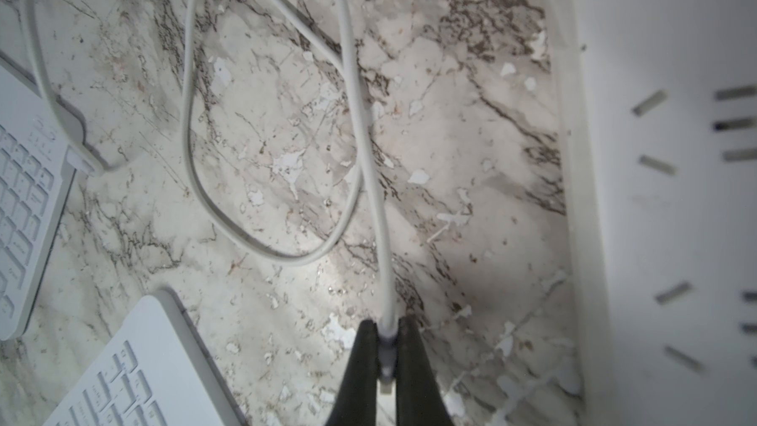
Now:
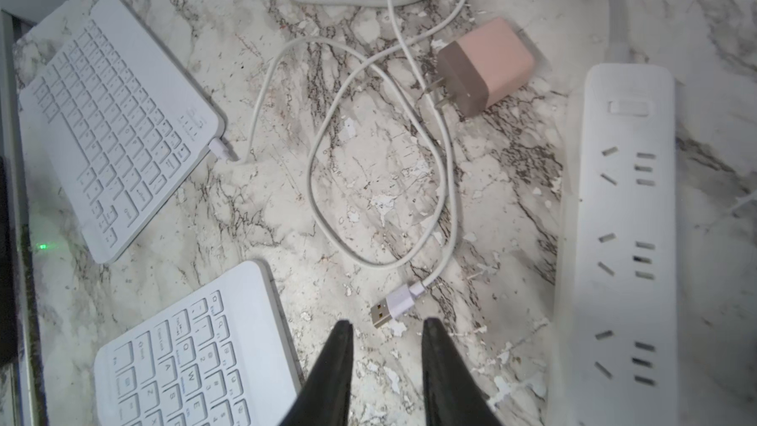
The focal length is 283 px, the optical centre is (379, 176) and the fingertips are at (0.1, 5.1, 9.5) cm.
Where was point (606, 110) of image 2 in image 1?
out of view
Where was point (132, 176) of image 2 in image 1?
[5, 227]
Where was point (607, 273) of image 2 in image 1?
[660, 173]
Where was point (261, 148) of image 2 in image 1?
[129, 141]
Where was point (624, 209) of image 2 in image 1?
[678, 33]
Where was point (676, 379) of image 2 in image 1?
out of view
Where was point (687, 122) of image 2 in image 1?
out of view
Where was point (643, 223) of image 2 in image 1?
[727, 48]
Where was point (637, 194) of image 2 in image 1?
out of view
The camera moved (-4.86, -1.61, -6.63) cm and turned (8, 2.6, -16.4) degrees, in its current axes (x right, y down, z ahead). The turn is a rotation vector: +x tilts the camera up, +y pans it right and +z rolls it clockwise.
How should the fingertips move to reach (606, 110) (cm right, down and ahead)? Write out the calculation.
In image 1: out of view, so can't triangulate
Depth by eye ≈ 14.8 cm
Right of the camera ≈ 11.9 cm
Down from the camera ≈ -3.2 cm
Offset = (right, down, depth) - fingertips = (11.9, -3.2, 14.8) - (0.1, 5.1, 9.5) = (11.8, -8.3, 5.3) cm
Between the fingers? no
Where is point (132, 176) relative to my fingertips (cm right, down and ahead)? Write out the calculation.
In image 1: (5, 227)
Lens distortion: small
With the camera's turn undone = (5, 227) rotated by (-8, -2.6, 16.4) degrees = (-41, 154)
Shift in x = -41 - 132 = -173 px
Pixels from centre = -41 - 379 = -420 px
Depth = (focal length × move right - pixels from centre × move ahead) / shift = (283 × (-4.86) - (-420) × (-6.63)) / (-173) = (-1375.38 - 2784.6) / (-173) = -4159.98 / (-173) = 24.0 cm
Right of the camera ≈ -21.1 cm
Down from the camera ≈ 0.0 cm
Offset = (right, down, depth) - fingertips = (-21.1, 0.0, 24.0) - (0.1, 5.1, 9.5) = (-21.2, -5.1, 14.5) cm
Between the fingers? no
